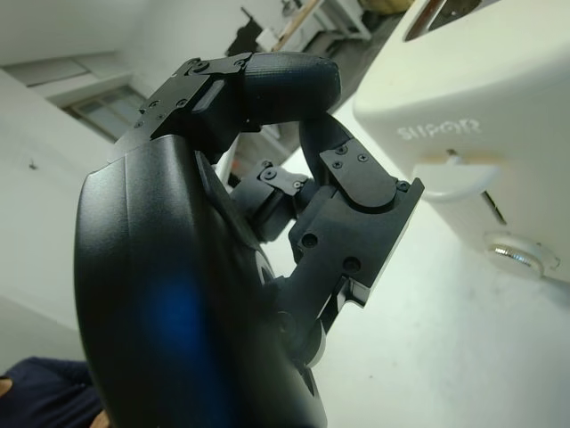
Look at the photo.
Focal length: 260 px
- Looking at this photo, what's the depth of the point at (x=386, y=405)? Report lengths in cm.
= 20.1
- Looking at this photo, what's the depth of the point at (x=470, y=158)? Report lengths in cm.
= 12.1
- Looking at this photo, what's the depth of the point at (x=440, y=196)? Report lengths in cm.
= 12.1
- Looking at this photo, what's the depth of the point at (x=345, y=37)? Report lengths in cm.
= 257.1
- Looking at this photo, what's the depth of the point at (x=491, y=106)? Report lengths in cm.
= 9.4
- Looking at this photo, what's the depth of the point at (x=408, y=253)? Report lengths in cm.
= 26.1
